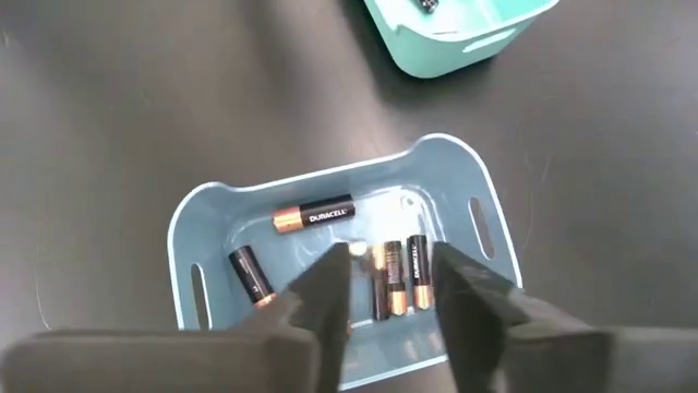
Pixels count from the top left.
The teal tray @ (440, 42) and the small battery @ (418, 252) differ in distance from the gripper's fingertips, and the farther object is the teal tray.
Horizontally, the gripper falls on this side of the blue tray @ (412, 187) in the photo: left
The answer for where the blue tray @ (412, 187) is vertically in the image relative to the teal tray @ (440, 42) is down.
